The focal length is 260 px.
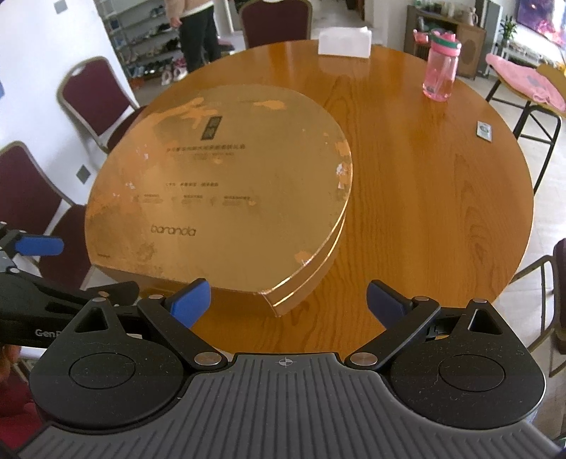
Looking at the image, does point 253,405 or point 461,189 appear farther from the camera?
point 461,189

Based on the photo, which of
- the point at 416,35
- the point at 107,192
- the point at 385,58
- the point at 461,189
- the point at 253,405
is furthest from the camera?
the point at 385,58

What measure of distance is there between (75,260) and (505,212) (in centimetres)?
131.7

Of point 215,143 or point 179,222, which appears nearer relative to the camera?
point 179,222

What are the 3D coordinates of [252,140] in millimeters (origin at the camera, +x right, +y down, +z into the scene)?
(-45, -102, 312)

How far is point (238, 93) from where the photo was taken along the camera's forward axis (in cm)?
37.0

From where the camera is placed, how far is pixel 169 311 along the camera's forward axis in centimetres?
8.6

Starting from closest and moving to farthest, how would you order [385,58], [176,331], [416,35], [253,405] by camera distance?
1. [253,405]
2. [176,331]
3. [416,35]
4. [385,58]

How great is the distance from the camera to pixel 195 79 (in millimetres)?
691

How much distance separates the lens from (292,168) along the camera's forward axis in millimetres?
285

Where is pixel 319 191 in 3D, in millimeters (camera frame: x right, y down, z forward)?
(30, -32, 267)

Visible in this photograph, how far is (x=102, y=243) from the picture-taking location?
262 mm

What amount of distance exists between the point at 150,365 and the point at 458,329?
0.282ft

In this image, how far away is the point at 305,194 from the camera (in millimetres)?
266

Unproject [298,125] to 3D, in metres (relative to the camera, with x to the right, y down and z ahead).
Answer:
(0.011, -0.124, 0.320)

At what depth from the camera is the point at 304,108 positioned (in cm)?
33.8

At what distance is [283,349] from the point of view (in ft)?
0.911

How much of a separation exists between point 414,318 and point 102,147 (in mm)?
1648

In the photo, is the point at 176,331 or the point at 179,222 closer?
the point at 176,331

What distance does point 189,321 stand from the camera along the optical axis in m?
0.101

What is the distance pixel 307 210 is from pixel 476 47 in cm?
296.4

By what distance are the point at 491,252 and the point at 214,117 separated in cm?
45.6

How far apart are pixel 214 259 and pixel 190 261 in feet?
0.083
